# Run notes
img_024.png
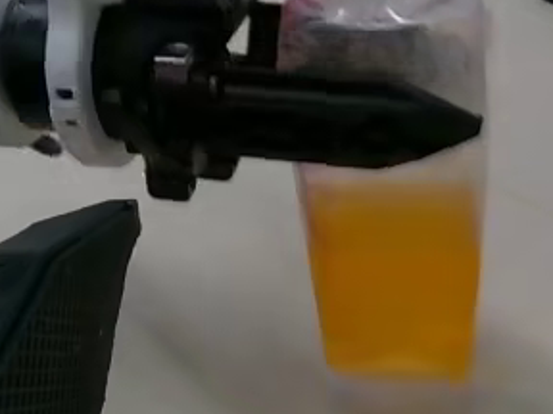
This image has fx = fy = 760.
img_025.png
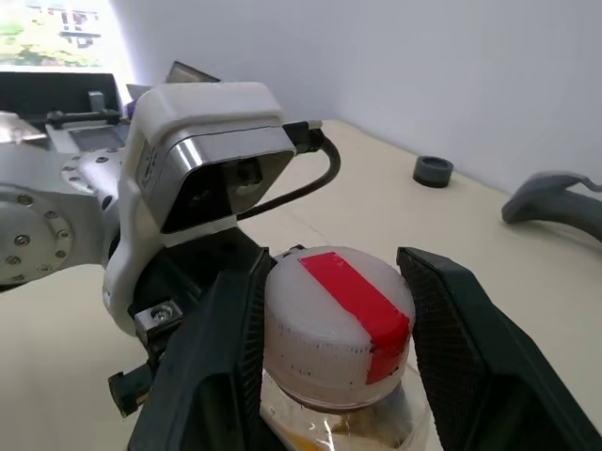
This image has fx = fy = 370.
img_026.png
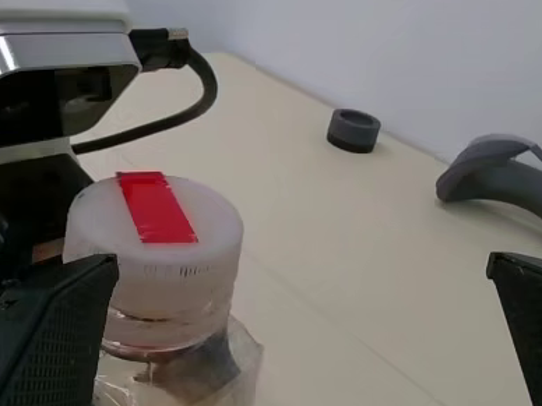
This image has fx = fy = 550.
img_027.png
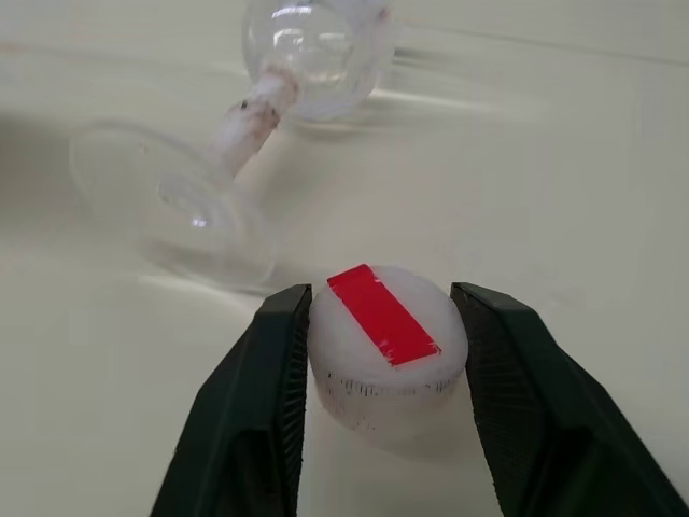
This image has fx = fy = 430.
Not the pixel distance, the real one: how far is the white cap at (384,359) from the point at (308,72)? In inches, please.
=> roughly 5.8 in
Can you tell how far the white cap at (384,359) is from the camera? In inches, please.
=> roughly 3.1 in
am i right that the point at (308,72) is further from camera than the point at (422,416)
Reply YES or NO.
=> YES
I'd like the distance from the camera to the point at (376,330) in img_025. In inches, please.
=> roughly 3.1 in
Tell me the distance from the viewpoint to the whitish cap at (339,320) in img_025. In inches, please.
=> roughly 3.2 in
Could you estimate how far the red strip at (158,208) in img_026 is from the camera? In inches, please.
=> roughly 5.3 in
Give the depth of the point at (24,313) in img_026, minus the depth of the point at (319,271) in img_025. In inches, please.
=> -1.0 in
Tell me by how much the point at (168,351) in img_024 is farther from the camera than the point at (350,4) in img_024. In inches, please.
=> roughly 4.8 in
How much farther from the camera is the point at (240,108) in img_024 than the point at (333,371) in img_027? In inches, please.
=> 5.4 in
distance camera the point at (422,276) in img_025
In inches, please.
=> roughly 3.4 in
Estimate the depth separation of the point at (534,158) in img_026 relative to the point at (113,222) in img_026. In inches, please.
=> roughly 19.5 in
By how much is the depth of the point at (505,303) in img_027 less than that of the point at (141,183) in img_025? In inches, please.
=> 1.5 in
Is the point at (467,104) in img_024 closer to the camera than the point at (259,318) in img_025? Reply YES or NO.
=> NO
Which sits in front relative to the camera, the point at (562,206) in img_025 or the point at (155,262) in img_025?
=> the point at (155,262) in img_025
